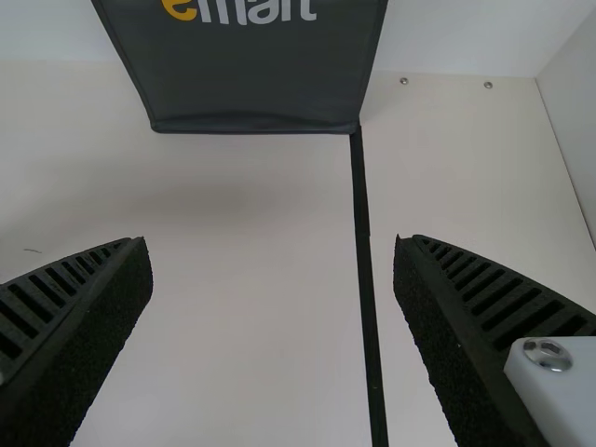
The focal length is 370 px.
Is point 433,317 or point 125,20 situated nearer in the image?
point 433,317

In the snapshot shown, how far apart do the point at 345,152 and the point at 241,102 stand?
160 mm

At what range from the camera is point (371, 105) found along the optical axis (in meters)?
0.56

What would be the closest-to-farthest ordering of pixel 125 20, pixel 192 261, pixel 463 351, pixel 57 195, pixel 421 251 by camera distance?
pixel 463 351, pixel 421 251, pixel 125 20, pixel 192 261, pixel 57 195

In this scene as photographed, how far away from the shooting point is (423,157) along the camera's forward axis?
1.729 ft

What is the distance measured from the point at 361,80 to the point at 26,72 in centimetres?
51.4

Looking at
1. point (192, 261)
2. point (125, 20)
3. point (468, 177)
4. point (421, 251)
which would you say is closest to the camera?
point (421, 251)

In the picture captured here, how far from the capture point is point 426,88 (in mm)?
587

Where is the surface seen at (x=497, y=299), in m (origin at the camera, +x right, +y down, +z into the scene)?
(0.045, 0.017, 0.082)

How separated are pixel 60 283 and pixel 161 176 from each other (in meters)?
0.43

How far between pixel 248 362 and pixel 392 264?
0.20 meters

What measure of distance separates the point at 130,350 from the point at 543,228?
1.766ft

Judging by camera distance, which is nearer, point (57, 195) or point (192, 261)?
point (192, 261)

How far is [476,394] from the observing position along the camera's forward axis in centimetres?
6.6

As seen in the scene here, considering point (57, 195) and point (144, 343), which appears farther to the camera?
point (57, 195)

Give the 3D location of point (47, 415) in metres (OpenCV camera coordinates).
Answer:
(-0.046, 0.035, 0.066)

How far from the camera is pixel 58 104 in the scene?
1.762ft

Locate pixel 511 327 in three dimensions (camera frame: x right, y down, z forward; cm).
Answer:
(4.3, 2.1, 7.3)

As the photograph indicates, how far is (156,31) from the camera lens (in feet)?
1.24

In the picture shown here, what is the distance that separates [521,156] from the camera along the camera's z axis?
1.766 ft

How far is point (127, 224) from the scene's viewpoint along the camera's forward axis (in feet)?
1.51

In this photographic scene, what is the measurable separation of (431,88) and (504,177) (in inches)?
7.28

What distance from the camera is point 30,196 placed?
18.57 inches
